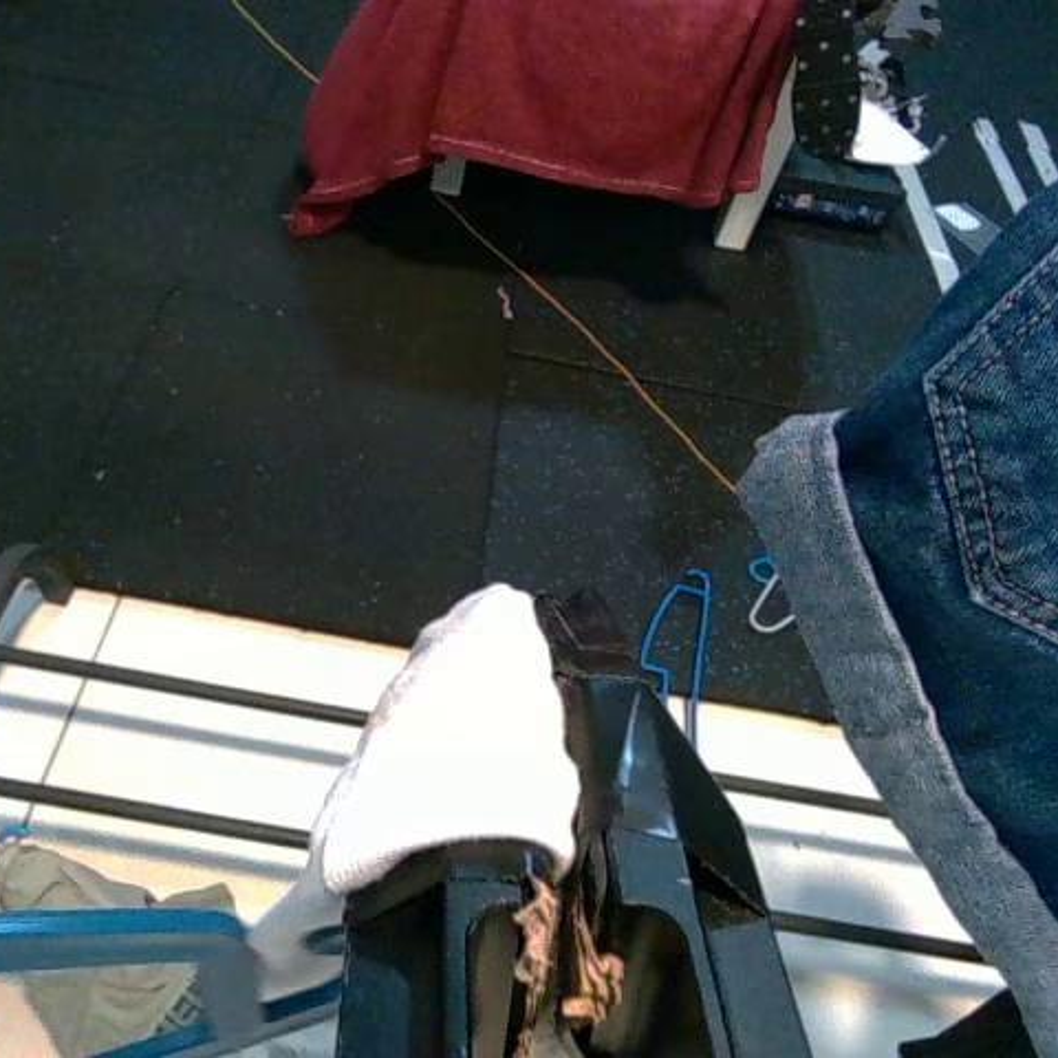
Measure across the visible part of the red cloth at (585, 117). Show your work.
True span ≈ 62.3 cm
Edge pixels: (307, 117), (772, 117)
Span in the image = 772 - 307 = 465 px
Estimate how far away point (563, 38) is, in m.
1.03
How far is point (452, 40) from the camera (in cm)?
104.9
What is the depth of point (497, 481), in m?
1.07
